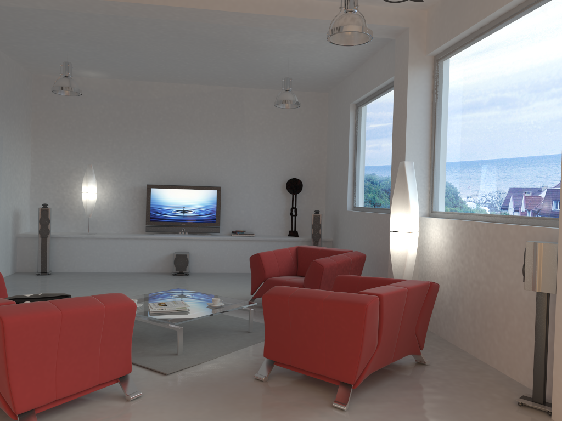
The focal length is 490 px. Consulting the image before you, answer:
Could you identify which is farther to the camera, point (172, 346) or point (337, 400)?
point (172, 346)

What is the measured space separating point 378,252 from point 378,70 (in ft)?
8.42

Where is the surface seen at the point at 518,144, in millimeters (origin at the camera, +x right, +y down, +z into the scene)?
(1952, -538, 3993)

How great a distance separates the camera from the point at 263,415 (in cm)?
302

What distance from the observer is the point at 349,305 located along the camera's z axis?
3170 mm

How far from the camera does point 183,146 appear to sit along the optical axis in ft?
30.3

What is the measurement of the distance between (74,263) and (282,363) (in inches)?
236

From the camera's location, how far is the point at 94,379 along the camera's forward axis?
3.06 meters

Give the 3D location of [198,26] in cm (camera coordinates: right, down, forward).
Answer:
(-103, -231, 610)

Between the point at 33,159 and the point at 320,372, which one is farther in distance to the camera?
the point at 33,159

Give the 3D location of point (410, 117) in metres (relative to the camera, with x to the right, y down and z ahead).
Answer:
(1.44, -1.04, 5.42)

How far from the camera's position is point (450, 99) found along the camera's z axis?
5121mm

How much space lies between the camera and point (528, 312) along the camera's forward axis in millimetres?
3631

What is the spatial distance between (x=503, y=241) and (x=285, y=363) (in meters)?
2.01

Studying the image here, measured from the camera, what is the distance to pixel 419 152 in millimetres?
5449

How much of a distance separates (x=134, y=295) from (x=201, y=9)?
378 centimetres

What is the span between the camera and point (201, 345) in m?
4.42

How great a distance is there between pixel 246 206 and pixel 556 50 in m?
6.56

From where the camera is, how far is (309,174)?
380 inches

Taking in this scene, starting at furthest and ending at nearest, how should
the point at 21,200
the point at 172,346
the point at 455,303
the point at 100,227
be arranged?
the point at 100,227
the point at 21,200
the point at 455,303
the point at 172,346

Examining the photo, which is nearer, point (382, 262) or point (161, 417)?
point (161, 417)

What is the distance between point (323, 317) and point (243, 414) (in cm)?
81

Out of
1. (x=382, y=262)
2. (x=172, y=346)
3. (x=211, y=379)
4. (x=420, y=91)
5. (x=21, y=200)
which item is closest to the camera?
(x=211, y=379)
